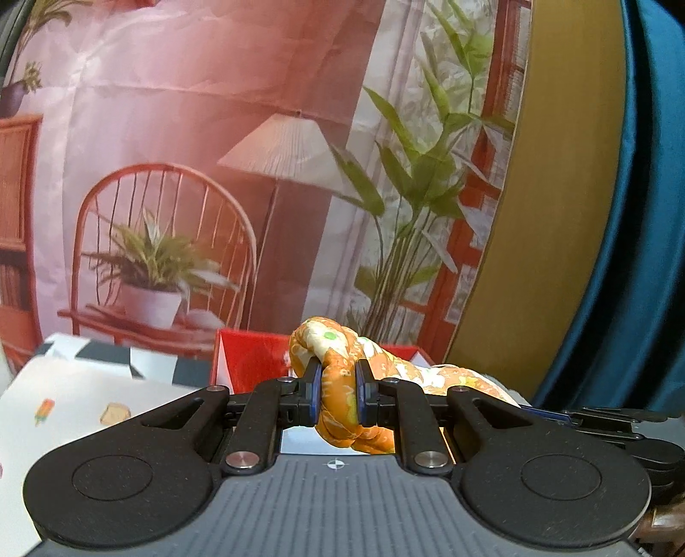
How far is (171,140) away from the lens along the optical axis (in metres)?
0.484

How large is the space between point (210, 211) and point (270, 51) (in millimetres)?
325

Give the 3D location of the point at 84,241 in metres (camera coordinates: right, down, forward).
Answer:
(-0.516, -0.098, 0.500)

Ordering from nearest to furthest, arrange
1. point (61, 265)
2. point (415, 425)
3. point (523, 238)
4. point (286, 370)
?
point (415, 425) < point (286, 370) < point (61, 265) < point (523, 238)

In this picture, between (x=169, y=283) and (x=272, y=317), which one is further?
(x=272, y=317)

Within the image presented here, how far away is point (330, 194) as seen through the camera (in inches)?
23.41

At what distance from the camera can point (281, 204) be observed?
1.902 ft

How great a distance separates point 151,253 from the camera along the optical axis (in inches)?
21.69

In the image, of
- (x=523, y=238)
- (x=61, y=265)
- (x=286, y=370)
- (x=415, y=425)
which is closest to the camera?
(x=415, y=425)

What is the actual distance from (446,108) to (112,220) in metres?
0.716

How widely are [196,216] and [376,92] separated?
1.371ft

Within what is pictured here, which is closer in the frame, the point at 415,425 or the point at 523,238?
the point at 415,425

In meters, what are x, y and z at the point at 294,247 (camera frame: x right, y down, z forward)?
(-0.082, -0.080, 0.619)

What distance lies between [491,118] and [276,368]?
2.238 ft

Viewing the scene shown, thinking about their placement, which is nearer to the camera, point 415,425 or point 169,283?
point 415,425

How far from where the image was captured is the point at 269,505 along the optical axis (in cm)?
4.7

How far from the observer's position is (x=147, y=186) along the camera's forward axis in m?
0.503

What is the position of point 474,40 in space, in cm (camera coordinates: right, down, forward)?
(31.3, -56.7, 51.5)

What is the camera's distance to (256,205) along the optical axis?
1.868ft

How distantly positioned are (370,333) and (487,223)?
0.381 meters

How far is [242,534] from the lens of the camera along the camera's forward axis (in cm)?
3.9

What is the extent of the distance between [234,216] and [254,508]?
1.895 ft

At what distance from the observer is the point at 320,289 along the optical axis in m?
0.667
